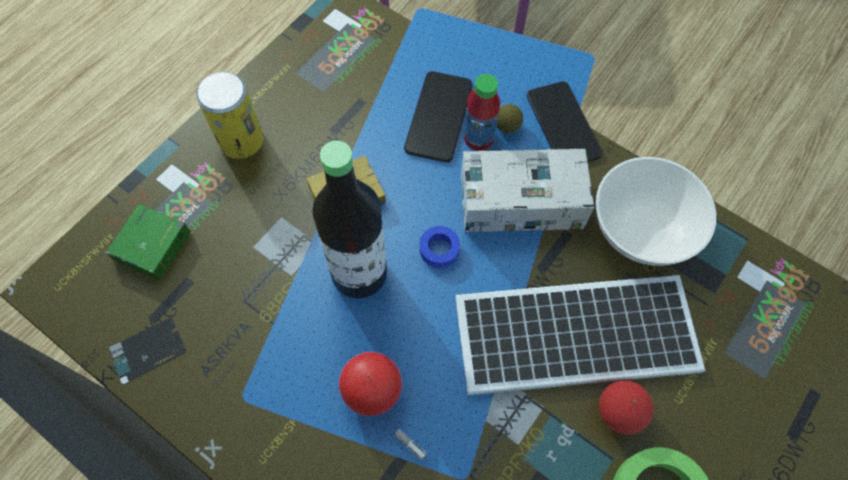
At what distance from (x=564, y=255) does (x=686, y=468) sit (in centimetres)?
30.6

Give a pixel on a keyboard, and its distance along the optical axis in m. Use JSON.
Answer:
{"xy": [576, 335], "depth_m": 0.896}

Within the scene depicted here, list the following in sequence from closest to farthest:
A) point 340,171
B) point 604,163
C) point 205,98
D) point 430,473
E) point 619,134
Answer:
point 340,171, point 430,473, point 205,98, point 604,163, point 619,134

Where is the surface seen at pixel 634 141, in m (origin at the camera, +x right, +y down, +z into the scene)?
(0.582, -0.272, 1.941)

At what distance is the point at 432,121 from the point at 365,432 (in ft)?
1.501

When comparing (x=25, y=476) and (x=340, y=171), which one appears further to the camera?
(x=25, y=476)

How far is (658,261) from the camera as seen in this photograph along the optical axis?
89.4cm

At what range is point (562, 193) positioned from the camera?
92.7cm

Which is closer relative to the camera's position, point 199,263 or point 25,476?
point 199,263

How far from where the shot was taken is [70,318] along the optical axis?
0.917 meters

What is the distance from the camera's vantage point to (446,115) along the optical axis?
104.6cm

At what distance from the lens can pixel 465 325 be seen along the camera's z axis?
904mm

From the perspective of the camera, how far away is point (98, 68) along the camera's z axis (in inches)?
79.82

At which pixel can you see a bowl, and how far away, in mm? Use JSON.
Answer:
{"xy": [655, 211], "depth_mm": 987}

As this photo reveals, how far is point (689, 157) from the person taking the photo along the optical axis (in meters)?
1.921

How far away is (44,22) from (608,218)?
6.204ft

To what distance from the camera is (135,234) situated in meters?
0.937

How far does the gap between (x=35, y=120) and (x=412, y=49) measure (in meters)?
1.356

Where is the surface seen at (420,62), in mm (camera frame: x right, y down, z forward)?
(-5, -277, 1097)
